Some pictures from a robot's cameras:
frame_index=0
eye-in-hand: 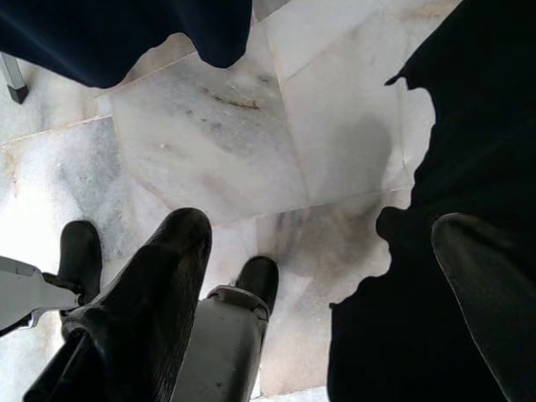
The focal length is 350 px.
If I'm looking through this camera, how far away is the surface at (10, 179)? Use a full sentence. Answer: The depth of the surface at (10, 179) is 25 in.
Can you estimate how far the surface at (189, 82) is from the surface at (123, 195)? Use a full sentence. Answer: The Euclidean distance from the surface at (123, 195) to the surface at (189, 82) measures 9 in.
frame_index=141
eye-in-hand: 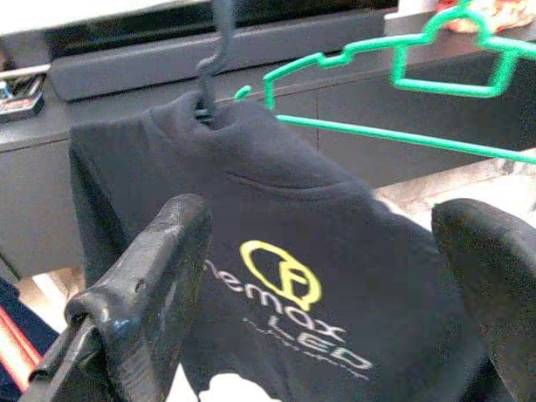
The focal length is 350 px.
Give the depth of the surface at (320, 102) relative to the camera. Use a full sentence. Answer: Measured from the camera, the surface at (320, 102) is 27 in away.
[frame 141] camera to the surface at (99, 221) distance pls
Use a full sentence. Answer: The camera sees the surface at (99, 221) at a depth of 13 in.
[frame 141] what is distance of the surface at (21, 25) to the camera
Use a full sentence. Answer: The distance from the camera to the surface at (21, 25) comes out to 28 in.
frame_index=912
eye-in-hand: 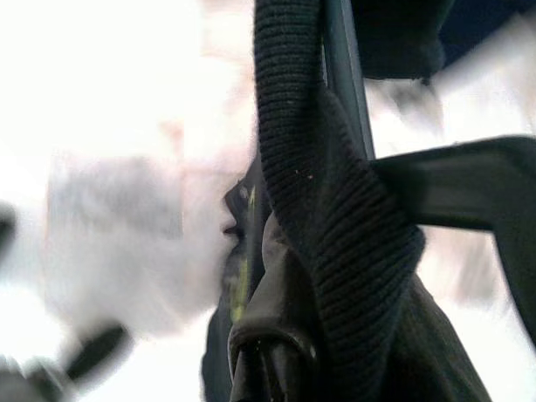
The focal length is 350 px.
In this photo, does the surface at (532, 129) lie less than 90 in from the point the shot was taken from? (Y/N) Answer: Y.
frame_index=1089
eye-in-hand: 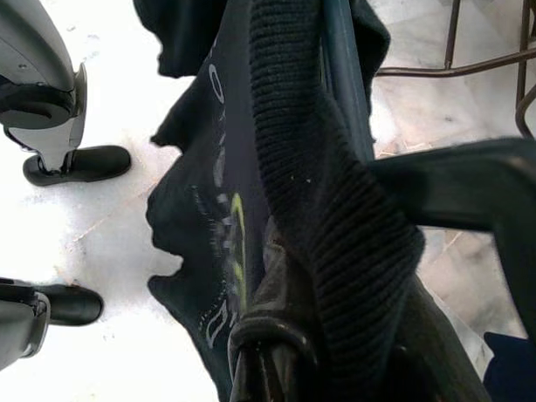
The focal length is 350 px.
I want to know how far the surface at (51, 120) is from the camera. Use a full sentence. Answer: From the lens, the surface at (51, 120) is about 15 in away.
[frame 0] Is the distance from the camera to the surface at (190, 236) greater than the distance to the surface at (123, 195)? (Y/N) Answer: N.
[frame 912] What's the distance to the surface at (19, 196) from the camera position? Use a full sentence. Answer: Judging by eye, the surface at (19, 196) is 24 in from the camera.
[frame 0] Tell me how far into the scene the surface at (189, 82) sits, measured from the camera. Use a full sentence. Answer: The surface at (189, 82) sits 25 in from the camera.
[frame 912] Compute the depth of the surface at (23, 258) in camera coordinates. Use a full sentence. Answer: Looking through the camera, the surface at (23, 258) is about 24 in away.
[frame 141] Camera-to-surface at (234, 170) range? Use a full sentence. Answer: The surface at (234, 170) appears at a camera distance of 8 in.
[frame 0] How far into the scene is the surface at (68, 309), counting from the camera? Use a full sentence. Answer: The z-distance from the camera to the surface at (68, 309) is 22 in.
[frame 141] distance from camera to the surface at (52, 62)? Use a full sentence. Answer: The distance from the camera to the surface at (52, 62) comes out to 28 in.
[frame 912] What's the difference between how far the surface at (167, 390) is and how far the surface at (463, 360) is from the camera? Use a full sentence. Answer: Along the viewing axis, the surface at (167, 390) lies beyond the surface at (463, 360) by 23 in.
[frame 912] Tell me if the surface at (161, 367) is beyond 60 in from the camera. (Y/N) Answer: N.
